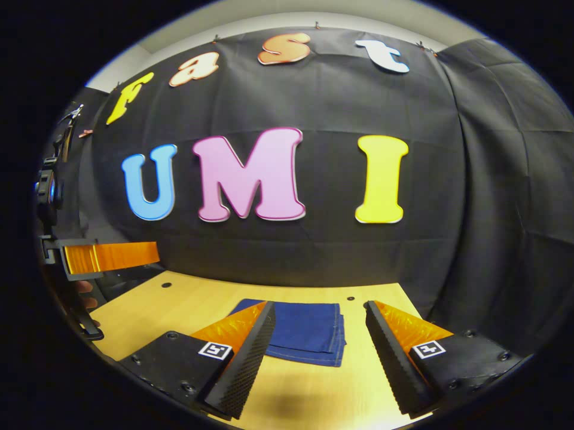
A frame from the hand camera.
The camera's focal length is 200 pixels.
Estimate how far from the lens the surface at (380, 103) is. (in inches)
19.0 in
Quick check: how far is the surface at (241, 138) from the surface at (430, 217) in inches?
28.1 in
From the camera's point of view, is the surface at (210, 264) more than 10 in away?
yes
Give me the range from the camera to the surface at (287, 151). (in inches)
22.3 in
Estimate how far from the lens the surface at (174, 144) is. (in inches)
24.2 in
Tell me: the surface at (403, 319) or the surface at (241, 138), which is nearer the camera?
the surface at (403, 319)
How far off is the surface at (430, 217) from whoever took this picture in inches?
20.8 in
